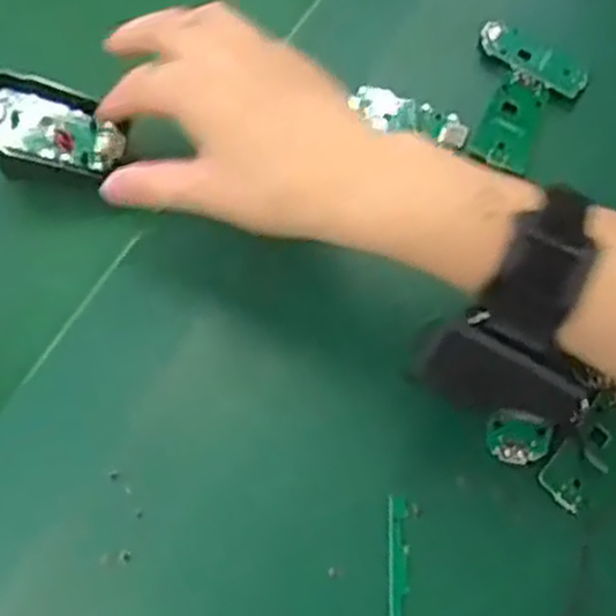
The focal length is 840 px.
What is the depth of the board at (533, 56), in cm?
46.7
